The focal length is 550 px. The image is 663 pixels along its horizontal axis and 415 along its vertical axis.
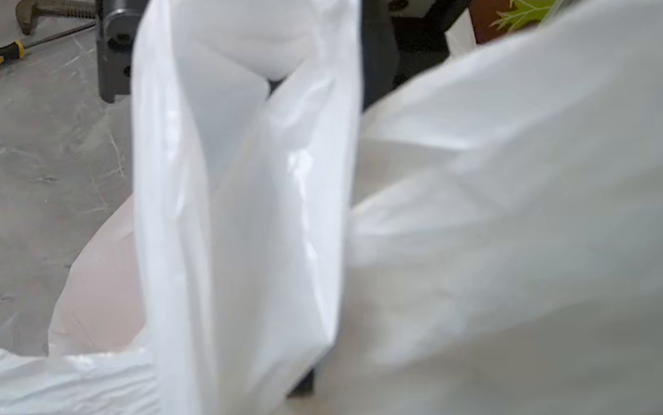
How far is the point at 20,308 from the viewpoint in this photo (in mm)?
366

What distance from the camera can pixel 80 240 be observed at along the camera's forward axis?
0.410 meters

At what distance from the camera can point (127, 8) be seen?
11.5 cm

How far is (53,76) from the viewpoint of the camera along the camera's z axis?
0.493 metres

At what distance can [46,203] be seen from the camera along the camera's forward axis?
0.417 meters

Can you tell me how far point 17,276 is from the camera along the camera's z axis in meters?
0.376

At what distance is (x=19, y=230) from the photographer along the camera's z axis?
0.397 meters
